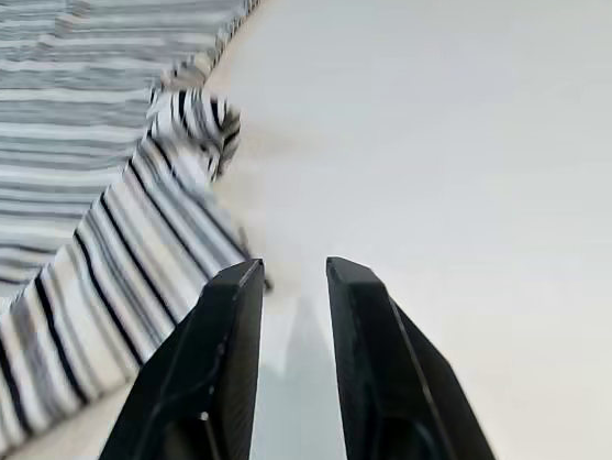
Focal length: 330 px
Query: Which is farther from the spot the photo was taken from, the surface at (17, 172) or the surface at (337, 333)?
Result: the surface at (17, 172)
Query: distance from camera to the surface at (197, 163)? Write numbers in words.
Result: one hundred seventy-two millimetres
Query: The surface at (190, 26) and the surface at (378, 294): which one is nearer to the camera?
Result: the surface at (378, 294)
Query: How far is the surface at (28, 88) from where the picture was taken? Write numbers in words.
Result: two hundred eighty-three millimetres
